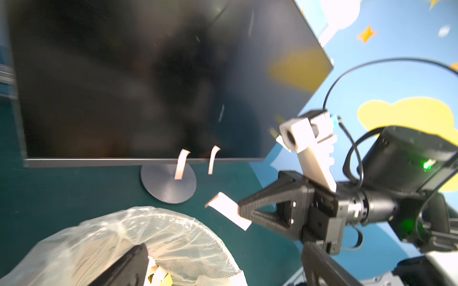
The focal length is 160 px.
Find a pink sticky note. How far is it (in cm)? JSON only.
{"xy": [224, 206], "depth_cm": 18.8}
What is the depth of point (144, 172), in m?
0.500
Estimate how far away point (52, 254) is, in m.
0.138
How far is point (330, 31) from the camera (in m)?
0.687
